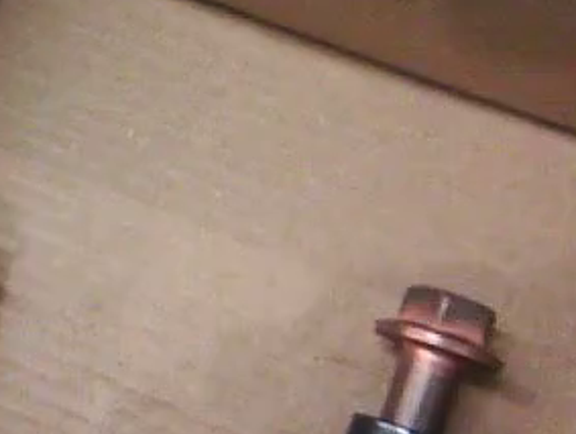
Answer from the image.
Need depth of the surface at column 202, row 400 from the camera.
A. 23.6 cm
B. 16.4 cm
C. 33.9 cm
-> B. 16.4 cm
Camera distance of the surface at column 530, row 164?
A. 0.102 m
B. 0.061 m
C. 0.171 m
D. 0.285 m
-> C. 0.171 m
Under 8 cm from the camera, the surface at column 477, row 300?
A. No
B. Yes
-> A. No
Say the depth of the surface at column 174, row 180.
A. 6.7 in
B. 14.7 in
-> A. 6.7 in
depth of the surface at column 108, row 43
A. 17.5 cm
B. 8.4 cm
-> A. 17.5 cm
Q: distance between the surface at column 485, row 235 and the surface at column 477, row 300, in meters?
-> 0.011 m
